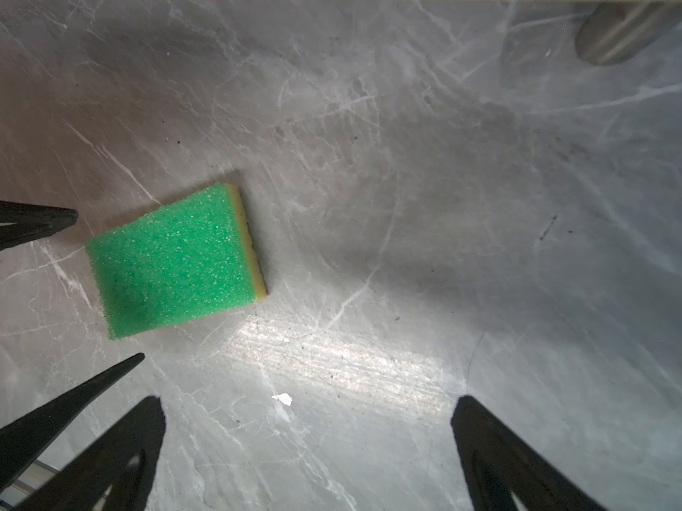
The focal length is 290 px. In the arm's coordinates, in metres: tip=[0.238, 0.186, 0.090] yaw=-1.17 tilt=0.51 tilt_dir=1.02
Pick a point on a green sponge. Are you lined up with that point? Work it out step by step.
Green sponge: pixel (174, 265)
Going straight down, the gripper lands at: (350, 330)
Gap right in the picture ≈ -0.105 m
Gap up in the picture ≈ 0.036 m
Picture right, in the arm's axes = (cos(yaw), sin(yaw)) = (cos(-1.17), sin(-1.17)) = (0.390, -0.921)
Picture up, in the arm's axes = (-sin(yaw), cos(yaw)) = (0.921, 0.390)
Move = gap right × picture right + gap up × picture up = -0.105 × (0.390, -0.921) + 0.036 × (0.921, 0.390) = (-0.008, 0.111) m
Target = tip + move = (0.238, 0.186) + (-0.008, 0.111) = (0.230, 0.297) m
Distance to move = √((-0.008)² + 0.111²) = 0.111 m
Lined up (within 0.02 m)? 0.111 ≥ 0.02, so no
